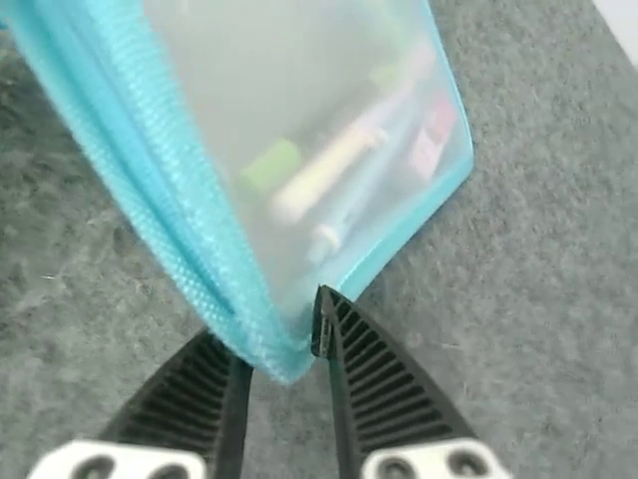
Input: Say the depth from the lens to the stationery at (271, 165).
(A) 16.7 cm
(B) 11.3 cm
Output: A
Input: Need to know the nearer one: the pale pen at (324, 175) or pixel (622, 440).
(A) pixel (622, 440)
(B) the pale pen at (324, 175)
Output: B
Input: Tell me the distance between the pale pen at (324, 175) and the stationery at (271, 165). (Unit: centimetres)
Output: 2.6 cm
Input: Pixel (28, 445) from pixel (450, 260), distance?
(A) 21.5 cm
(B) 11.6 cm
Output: A
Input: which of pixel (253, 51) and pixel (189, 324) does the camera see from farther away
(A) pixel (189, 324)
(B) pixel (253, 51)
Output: A
